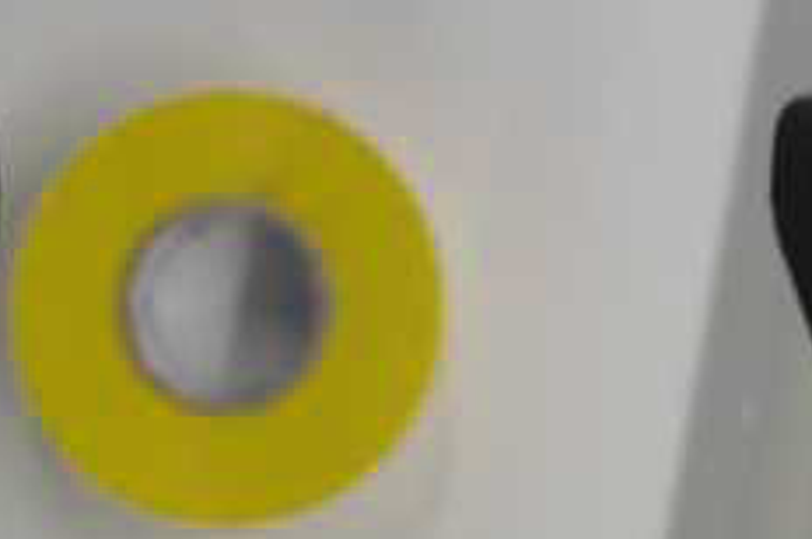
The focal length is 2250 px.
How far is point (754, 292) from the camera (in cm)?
40.6
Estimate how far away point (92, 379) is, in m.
0.392
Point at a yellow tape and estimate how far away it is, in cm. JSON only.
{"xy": [162, 456], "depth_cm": 38.9}
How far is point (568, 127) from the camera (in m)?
0.414
